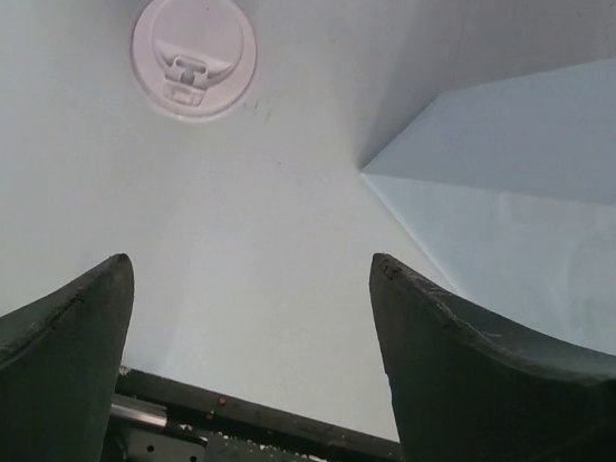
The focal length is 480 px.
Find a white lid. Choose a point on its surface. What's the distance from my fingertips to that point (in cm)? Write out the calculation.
Where the fingertips would meet: at (250, 264), depth ≈ 14.9 cm
White lid: at (192, 37), depth ≈ 30.6 cm
Forward = object depth - fingertip depth = 30.6 - 14.9 = 15.7 cm
Right of the fingertips ≈ -3.9 cm
Down from the fingertips ≈ -12.6 cm
Distance = sqrt(forward^2 + right^2 + down^2) = sqrt(15.7^2 + (-3.9)^2 + (-12.6)^2) = 20.5 cm
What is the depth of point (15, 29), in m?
0.377
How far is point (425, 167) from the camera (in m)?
0.359
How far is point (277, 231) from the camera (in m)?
0.433
